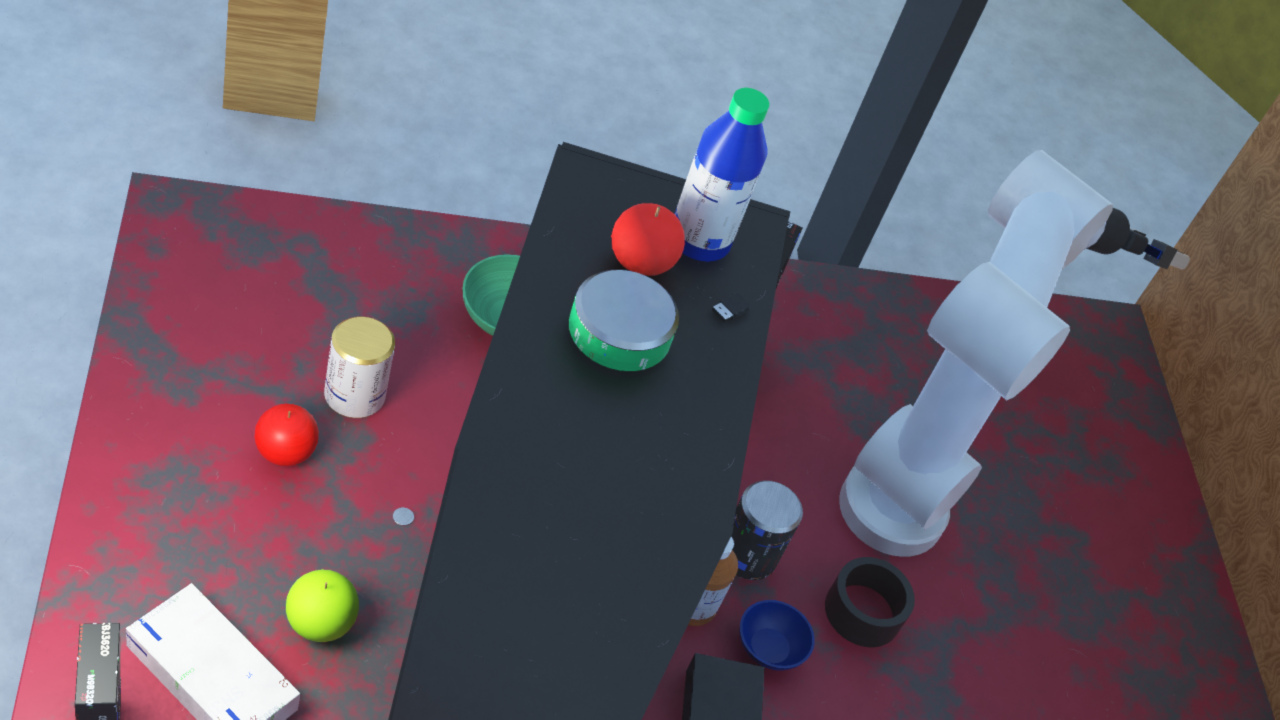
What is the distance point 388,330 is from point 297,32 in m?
1.322

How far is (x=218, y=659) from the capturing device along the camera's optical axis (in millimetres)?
1696

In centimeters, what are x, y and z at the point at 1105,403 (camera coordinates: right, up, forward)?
(65.4, -6.1, 229.8)

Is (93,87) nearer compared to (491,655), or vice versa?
(491,655)

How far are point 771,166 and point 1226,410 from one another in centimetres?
146.6

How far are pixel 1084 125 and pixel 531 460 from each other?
9.547 feet

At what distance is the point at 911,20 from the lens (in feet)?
9.254

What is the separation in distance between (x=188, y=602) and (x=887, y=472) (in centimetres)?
82.3

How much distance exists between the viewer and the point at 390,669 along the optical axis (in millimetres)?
1776

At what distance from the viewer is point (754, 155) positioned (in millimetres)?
1324

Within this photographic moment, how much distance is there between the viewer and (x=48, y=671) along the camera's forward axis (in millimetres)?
1685

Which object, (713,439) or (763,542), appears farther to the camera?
(763,542)

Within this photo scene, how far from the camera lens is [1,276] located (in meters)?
2.825

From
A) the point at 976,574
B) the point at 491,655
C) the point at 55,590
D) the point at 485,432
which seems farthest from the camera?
the point at 976,574

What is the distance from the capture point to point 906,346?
2279 millimetres

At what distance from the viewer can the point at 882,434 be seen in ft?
6.474

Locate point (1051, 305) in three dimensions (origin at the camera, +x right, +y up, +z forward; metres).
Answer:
(0.605, 0.080, 2.403)
